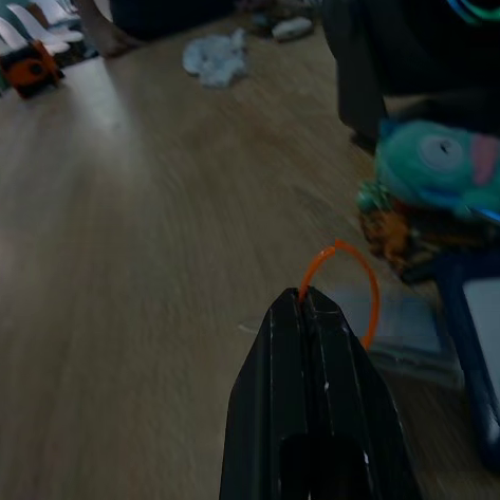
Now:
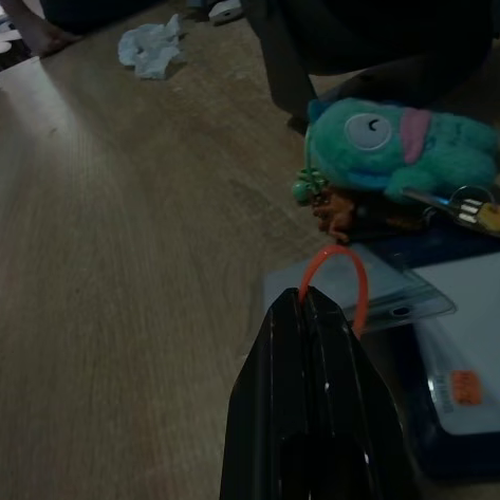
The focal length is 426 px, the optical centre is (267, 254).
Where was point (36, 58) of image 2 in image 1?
[100, 59]
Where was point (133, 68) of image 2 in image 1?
[197, 75]
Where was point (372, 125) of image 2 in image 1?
[444, 147]
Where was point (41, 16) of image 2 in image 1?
[110, 20]
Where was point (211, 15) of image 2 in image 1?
[275, 32]
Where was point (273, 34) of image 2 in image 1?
[352, 54]
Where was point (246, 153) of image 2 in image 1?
[309, 163]
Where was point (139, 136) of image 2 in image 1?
[202, 139]
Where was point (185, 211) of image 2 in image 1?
[248, 211]
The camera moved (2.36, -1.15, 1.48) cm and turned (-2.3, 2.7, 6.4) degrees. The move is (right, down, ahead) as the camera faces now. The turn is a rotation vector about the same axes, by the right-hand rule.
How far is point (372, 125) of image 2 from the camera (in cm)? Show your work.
Match in image 1: (444, 147)
Lens distortion: small
Corrected for the turn = (444, 147) rotated by (2.3, -2.7, -6.4) degrees = (409, 113)
Parallax in x = 409 − 372 = 37 px
Pixels from centre = 409 − 267 = 142 px
Depth = (focal length × move right − pixels from centre × move ahead) / parallax = (426 × 2.36 − 142 × 1.48) / 37 = (1005.36 − 210.16) / 37 = 795.2 / 37 = 21.5 cm
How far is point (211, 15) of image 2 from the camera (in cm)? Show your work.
Match in image 1: (275, 32)
Lens distortion: small
Corrected for the turn = (275, 32) rotated by (2.3, -2.7, -6.4) degrees = (229, 11)
Parallax in x = 229 − 211 = 18 px
Pixels from centre = 229 − 267 = -38 px
Depth = (focal length × move right − pixels from centre × move ahead) / parallax = (426 × 2.36 − (-38) × 1.48) / 18 = (1005.36 − (-56.24)) / 18 = 1061.6 / 18 = 59.0 cm
